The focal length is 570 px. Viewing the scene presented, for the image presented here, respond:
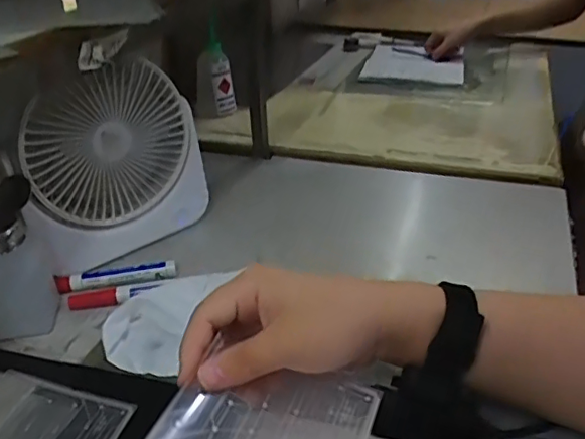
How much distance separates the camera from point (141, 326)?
1.583 ft

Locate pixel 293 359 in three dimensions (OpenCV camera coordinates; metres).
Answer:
(0.001, 0.085, 0.342)

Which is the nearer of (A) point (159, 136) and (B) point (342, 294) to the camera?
(B) point (342, 294)

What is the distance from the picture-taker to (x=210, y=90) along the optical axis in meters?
0.933

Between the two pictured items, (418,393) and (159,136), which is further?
(159,136)

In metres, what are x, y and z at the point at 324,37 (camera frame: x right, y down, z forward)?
(0.085, -0.477, 1.484)

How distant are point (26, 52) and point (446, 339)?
316mm

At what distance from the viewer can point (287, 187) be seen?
2.474 feet

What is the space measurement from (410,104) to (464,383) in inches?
28.56

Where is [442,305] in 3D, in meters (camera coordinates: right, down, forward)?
(0.094, 0.054, 0.354)

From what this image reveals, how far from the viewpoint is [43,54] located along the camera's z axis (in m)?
0.371

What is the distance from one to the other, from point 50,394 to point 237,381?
17.6cm

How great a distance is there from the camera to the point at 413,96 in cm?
104.1

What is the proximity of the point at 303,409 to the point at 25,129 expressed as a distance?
0.331 m

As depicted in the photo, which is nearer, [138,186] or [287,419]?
[287,419]

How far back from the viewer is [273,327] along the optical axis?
0.341m

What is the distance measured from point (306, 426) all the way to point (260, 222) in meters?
0.469

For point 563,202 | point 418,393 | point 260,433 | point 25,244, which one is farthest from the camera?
point 563,202

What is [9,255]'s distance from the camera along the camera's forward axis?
46.6 centimetres

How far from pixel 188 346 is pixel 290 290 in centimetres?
7.0

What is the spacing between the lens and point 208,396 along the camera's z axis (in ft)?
1.096

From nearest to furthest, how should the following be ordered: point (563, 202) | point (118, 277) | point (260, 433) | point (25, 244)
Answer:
point (260, 433), point (25, 244), point (118, 277), point (563, 202)

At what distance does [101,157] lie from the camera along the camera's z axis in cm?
53.0
